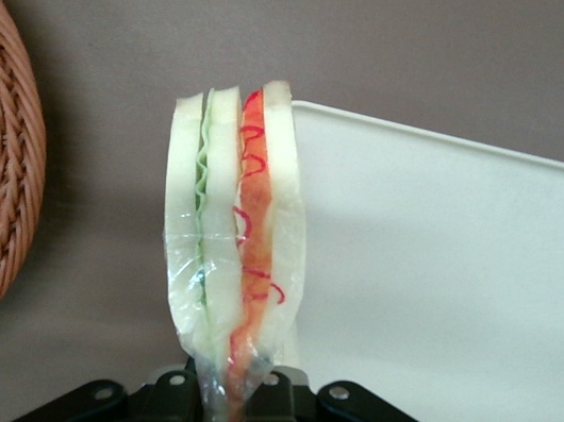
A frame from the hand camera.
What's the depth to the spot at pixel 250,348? I'd say 12.5 cm.
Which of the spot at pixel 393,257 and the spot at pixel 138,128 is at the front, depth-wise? The spot at pixel 138,128 is nearer.
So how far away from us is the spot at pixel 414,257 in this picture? The spot at pixel 414,257 sits about 30.9 cm away.
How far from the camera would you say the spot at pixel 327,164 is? 28.5 cm, roughly.
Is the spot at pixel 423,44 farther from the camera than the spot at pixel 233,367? yes
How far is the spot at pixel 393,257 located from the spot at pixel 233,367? The distance is about 20.8 cm.
